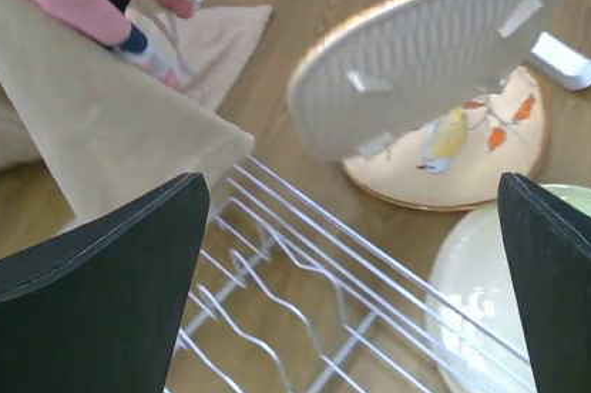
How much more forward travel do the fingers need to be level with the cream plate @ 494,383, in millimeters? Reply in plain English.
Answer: The axial distance from the jaws to the cream plate @ 494,383 is 25 mm.
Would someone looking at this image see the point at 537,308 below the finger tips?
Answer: Yes.
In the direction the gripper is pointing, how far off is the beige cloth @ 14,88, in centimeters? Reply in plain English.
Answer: The forward offset of the beige cloth @ 14,88 from the gripper's fingertips along the tool axis is 8.9 cm.
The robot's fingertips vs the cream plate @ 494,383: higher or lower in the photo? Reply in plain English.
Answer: In the photo, the robot's fingertips appear higher than the cream plate @ 494,383.
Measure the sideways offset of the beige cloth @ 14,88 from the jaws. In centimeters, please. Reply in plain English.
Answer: To be in line with the beige cloth @ 14,88, the fingertips should slide 15.6 cm to the left.
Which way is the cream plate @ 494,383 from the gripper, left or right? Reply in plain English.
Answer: In the photo, the cream plate @ 494,383 is found to the right of the gripper.
